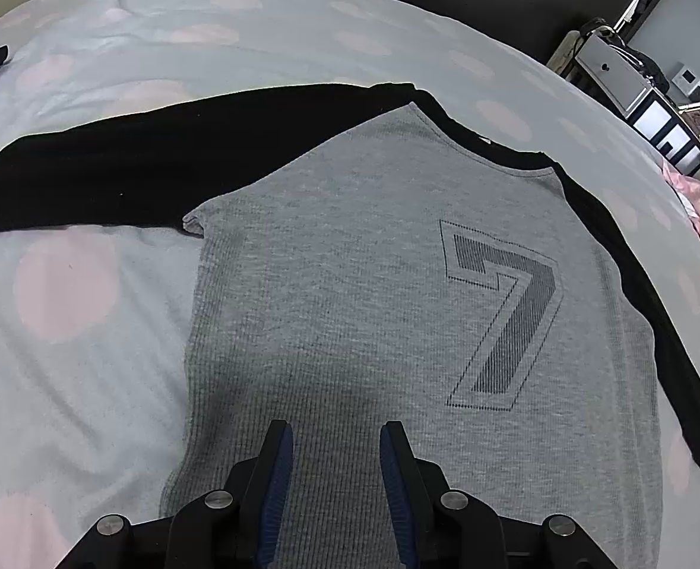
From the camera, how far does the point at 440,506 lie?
6.8 cm

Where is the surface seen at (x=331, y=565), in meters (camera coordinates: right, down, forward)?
(-0.007, 0.116, 0.122)

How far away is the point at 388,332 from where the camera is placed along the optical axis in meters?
0.18

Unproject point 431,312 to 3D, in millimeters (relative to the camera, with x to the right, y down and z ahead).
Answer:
(44, 15, 196)

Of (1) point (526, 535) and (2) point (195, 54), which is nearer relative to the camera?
(1) point (526, 535)

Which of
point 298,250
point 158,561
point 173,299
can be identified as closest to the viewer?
point 158,561

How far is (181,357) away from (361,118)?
22.6cm

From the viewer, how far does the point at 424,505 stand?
71 millimetres

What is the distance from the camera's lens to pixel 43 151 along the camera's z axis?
16.0 centimetres

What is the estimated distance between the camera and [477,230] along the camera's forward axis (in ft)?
0.78

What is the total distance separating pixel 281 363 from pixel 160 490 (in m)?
0.08

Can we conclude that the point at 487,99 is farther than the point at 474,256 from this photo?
Yes

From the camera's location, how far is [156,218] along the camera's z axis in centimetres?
17.1

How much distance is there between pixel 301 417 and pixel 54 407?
11.0 cm

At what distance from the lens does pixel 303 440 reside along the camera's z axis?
14.8cm

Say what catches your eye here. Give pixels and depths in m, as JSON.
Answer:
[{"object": "grey shirt", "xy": [334, 302], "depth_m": 0.184}, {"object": "polka-dot bed sheet", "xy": [37, 349], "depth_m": 0.117}]

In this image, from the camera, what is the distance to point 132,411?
125 millimetres

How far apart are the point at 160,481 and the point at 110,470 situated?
2.2 cm
